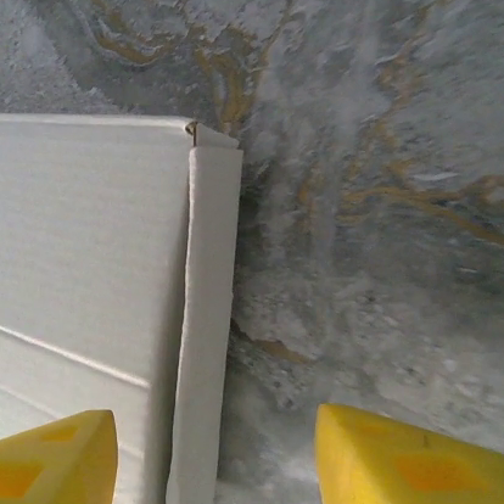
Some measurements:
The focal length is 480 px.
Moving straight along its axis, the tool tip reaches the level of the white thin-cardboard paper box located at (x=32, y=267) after 0.063 metres.
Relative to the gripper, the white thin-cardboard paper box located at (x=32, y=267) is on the left.
